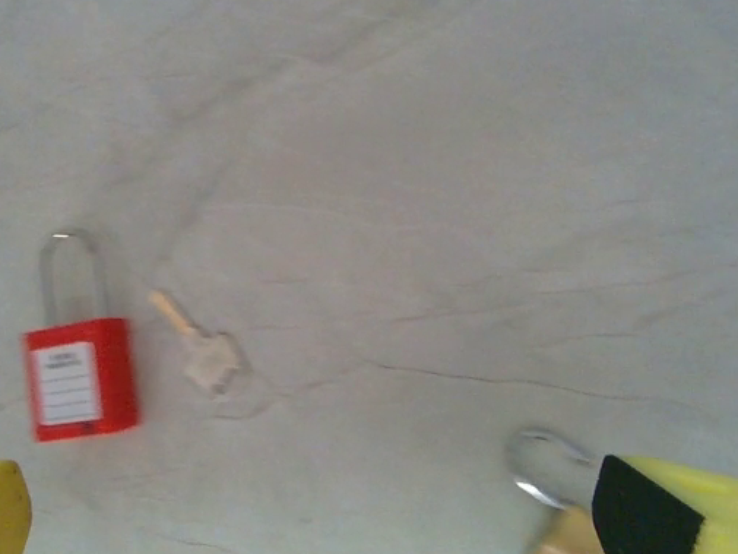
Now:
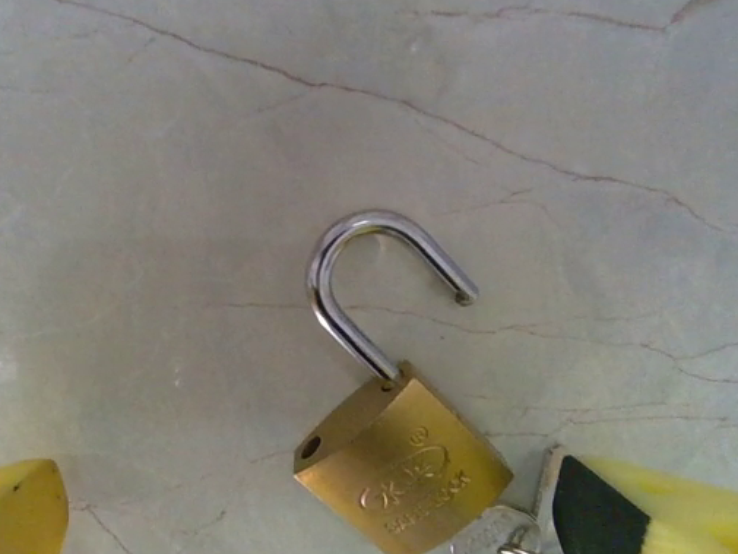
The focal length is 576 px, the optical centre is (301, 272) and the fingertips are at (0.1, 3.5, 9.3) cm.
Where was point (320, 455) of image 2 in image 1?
[536, 550]
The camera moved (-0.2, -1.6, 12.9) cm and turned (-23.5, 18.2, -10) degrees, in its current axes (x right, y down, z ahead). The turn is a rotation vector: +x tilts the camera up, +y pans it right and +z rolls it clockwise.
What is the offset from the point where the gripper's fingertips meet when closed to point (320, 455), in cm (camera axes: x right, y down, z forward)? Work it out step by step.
In image 1: (536, 550)
Lens distortion: small
With the camera's turn undone = (536, 550) rotated by (23.5, -18.2, 10) degrees = (303, 302)
Parallax in y = 302 - 455 = -153 px
Pixels from centre = 302 - 272 = 30 px
Depth = (focal length * move down - pixels from centre * move ahead) / parallax = (576 * (-1.6) - 30 * 12.9) / (-153) = (-921.6 - 387) / (-153) = -1308.6 / (-153) = 8.6 cm
Right of the camera = (x - centre x) * depth / focal length = (320 - 301) * 8.6 / 576 = 0.3 cm
Down from the camera = (y - centre y) * depth / focal length = (455 - 272) * 8.6 / 576 = 2.7 cm
From the fingertips = (right, down, depth) - fingertips = (0.3, 2.7, 8.6) - (0.1, 3.5, 9.3) = (0.2, -0.8, -0.7) cm
Would closing now pinch that exact spot? maybe
